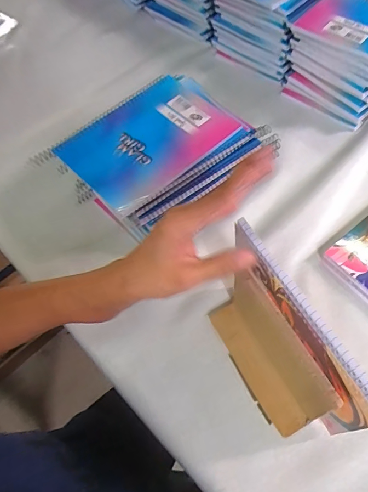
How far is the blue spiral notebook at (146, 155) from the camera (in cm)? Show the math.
Endpoints: (85, 184), (203, 92)
Actual span ≈ 19.0 cm
Span in pixels = sqrt((203 - 85)^2 + (184 - 92)^2) = 150 px
Focal length ≈ 350 px
Distance = focal length * actual span / span in pixels = 350 * 19.0 / 150 = 44.3 cm
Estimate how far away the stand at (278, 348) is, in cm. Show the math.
Endpoints: (235, 276), (326, 414)
Actual span ≈ 17.1 cm
Span in pixels = sqrt((326 - 235)^2 + (414 - 276)^2) = 165 px
Distance = focal length * actual span / span in pixels = 350 * 17.1 / 165 = 36.3 cm
